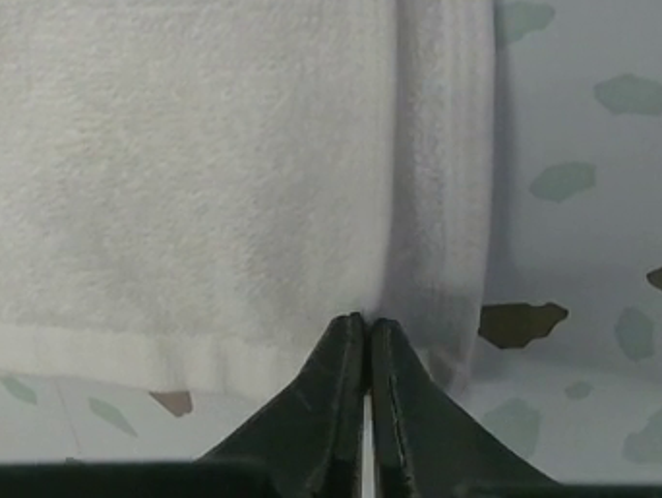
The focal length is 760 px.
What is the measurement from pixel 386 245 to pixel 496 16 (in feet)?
0.151

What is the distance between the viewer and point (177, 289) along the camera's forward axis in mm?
165

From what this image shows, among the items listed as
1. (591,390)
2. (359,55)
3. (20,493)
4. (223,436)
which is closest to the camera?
(20,493)

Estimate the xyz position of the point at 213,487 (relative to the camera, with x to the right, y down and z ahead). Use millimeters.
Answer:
(-5, 11, 34)

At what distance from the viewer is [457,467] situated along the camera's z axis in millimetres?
77

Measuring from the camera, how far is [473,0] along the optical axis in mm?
120

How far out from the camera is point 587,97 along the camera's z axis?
0.123 metres

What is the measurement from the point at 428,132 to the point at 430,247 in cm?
2.2

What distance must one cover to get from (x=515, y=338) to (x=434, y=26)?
6.3 cm

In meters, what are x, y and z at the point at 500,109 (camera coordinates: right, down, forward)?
(0.029, -0.024, 0.128)

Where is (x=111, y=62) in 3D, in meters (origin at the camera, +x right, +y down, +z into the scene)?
(-0.041, -0.035, 0.145)

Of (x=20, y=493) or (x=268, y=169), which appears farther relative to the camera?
(x=268, y=169)

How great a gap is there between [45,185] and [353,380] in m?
0.087

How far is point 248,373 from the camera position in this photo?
17.1 cm

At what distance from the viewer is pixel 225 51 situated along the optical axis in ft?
0.449

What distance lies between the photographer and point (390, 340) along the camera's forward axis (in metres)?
0.128

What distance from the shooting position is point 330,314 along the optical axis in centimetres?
15.5

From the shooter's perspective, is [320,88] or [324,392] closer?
[324,392]

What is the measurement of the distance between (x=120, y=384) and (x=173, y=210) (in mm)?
60

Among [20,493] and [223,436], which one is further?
[223,436]

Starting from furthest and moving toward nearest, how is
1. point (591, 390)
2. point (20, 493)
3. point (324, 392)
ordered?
1. point (591, 390)
2. point (324, 392)
3. point (20, 493)

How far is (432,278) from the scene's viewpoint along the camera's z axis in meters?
0.146

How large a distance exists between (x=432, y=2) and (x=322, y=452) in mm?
75
